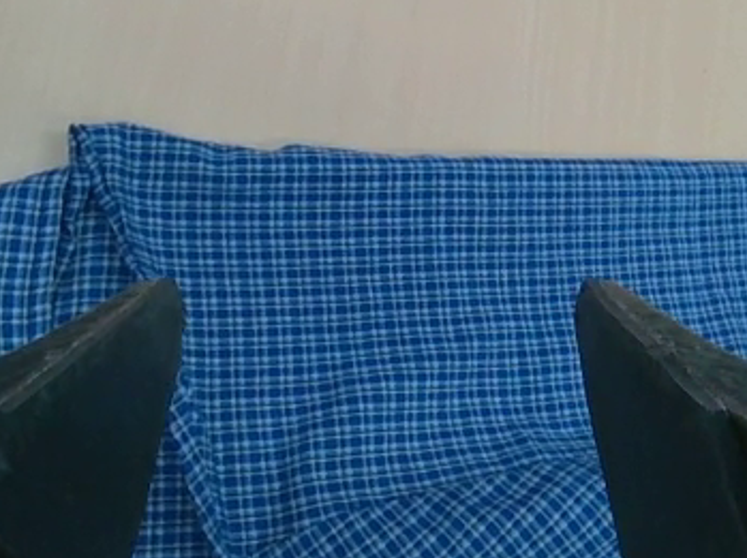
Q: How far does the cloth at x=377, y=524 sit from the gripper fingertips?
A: roughly 167 mm
